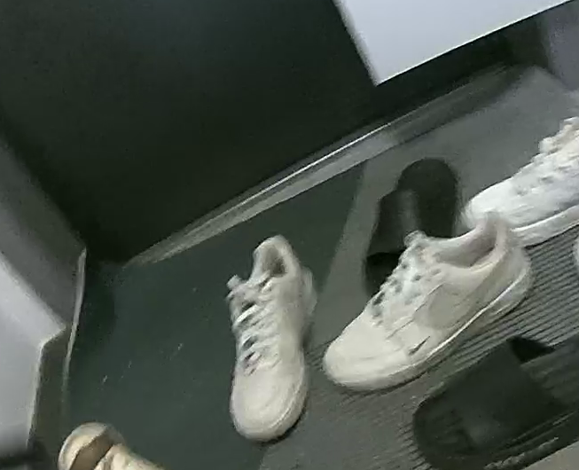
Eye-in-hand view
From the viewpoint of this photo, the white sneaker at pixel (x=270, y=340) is 82.1 cm away.
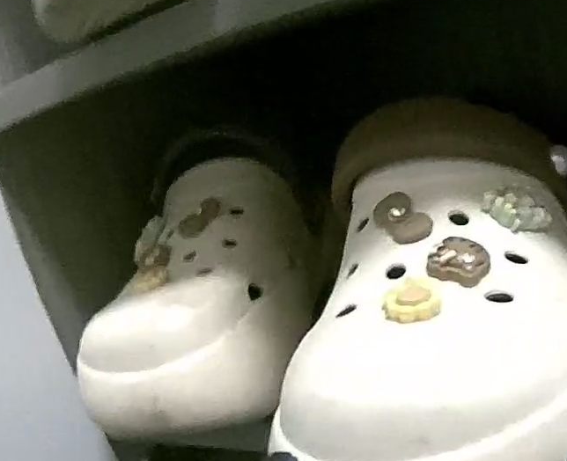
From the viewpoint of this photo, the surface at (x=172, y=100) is 45.4 cm away.
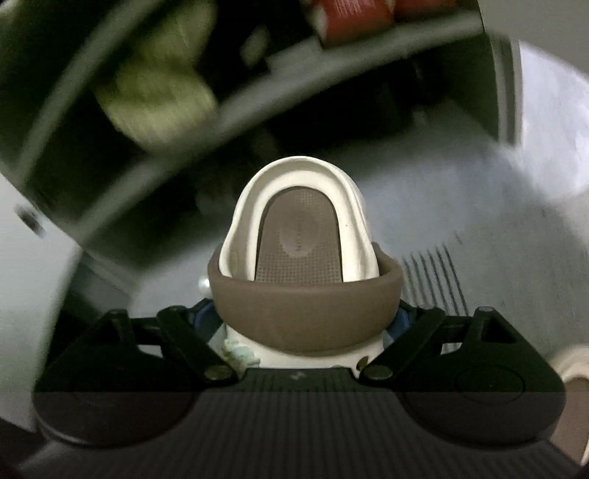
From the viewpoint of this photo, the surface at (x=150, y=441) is 3.5 cm away.
